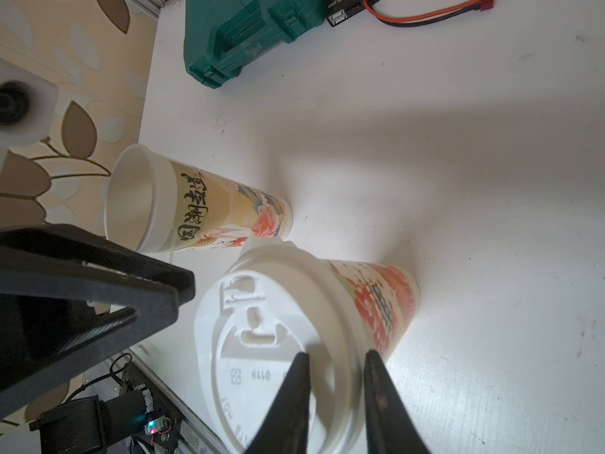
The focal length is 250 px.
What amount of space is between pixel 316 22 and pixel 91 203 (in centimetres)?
64.9

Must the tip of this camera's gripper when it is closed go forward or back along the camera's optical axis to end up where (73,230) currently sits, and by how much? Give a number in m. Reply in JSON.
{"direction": "forward", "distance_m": 0.072}

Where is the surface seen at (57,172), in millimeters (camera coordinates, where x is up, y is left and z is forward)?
(111, 526, 618)

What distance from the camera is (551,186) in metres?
0.18

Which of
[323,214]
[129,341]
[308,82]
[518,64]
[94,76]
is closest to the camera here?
[129,341]

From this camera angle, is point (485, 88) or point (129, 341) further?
point (485, 88)

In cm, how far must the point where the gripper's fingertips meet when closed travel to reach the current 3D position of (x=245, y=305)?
5.0

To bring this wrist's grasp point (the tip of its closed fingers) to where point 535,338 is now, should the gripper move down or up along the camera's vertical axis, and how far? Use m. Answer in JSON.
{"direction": "down", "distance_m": 0.034}

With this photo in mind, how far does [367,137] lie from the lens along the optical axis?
28.3 cm

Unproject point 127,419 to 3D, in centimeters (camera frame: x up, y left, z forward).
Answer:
(-30.0, 28.9, 47.1)

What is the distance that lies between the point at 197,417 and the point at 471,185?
1.636 ft

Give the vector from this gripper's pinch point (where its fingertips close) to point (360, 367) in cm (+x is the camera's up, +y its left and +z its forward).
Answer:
(-0.4, -1.1, 0.6)

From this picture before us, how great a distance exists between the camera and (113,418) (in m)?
0.46

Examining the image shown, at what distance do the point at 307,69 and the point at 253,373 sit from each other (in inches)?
13.70

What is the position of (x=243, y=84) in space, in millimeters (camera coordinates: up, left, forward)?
(218, 94, 427)

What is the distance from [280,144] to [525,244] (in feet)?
1.00

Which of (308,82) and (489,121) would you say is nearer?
(489,121)

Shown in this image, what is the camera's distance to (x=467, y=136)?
221mm

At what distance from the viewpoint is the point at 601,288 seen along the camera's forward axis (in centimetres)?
16.1

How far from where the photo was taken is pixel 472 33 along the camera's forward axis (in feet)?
0.74

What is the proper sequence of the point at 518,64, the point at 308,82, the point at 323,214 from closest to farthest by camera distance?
1. the point at 518,64
2. the point at 323,214
3. the point at 308,82

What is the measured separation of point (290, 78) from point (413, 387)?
385 mm

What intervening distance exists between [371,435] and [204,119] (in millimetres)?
516

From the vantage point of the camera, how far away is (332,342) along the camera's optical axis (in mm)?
100

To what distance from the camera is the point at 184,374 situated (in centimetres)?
46.3

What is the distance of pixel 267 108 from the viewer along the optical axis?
388mm

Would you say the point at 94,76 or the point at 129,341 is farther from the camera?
the point at 94,76
